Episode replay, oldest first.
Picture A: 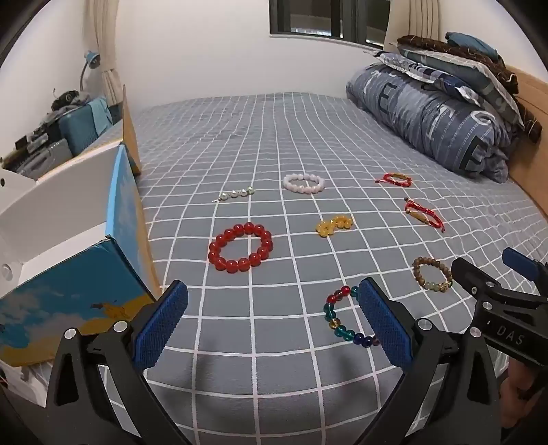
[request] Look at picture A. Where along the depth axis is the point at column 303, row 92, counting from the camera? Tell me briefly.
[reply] Close to 103.7 centimeters.
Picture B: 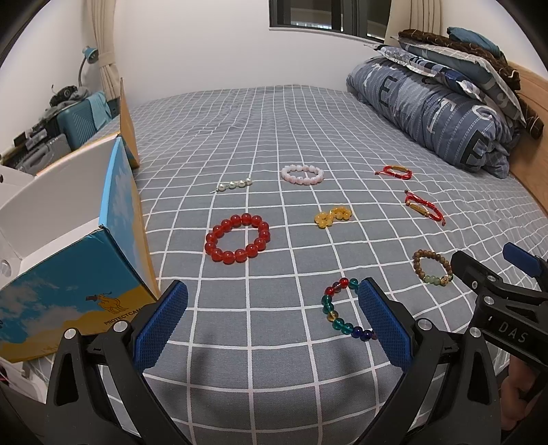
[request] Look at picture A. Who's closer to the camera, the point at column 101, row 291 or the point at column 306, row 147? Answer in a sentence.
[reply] I'd say the point at column 101, row 291.
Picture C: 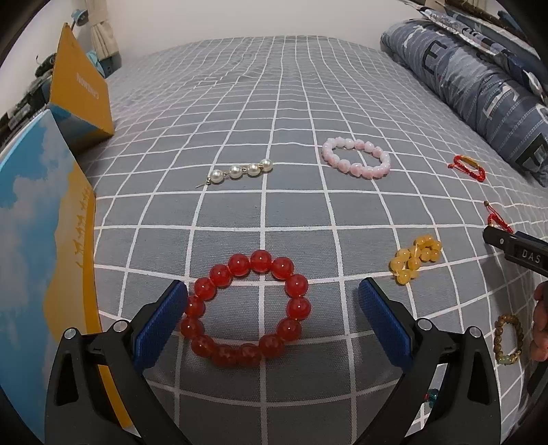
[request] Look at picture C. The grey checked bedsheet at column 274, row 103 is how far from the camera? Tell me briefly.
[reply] 29.6 centimeters, roughly.
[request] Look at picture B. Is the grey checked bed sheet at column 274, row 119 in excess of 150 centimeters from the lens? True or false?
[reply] False
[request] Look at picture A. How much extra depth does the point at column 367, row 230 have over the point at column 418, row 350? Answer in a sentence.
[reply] The point at column 367, row 230 sits 21.9 centimeters further back.
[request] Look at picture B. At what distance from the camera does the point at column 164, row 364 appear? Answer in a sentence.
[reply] The point at column 164, row 364 sits about 13.0 centimeters away.
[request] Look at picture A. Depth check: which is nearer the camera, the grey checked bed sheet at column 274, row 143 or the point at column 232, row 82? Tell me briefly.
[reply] the grey checked bed sheet at column 274, row 143
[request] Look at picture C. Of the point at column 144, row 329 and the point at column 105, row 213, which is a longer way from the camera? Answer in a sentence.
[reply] It's the point at column 105, row 213.
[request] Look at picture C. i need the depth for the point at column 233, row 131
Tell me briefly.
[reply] 23.2 centimeters from the camera.
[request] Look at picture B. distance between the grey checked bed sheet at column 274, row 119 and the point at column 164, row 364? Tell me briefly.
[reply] About 74.7 centimeters apart.
